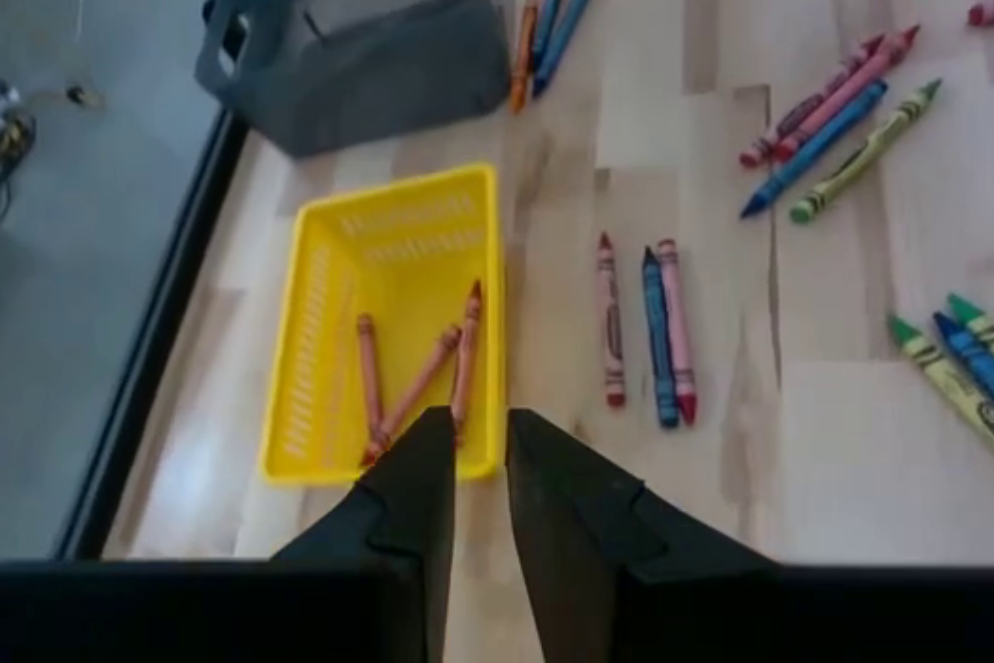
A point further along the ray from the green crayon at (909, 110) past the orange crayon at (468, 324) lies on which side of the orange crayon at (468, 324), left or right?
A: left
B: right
A
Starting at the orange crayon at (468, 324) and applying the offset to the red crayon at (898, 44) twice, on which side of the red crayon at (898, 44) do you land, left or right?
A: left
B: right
B
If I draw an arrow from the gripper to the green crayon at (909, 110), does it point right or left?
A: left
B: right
B
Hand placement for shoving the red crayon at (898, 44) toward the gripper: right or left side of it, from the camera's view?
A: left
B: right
B
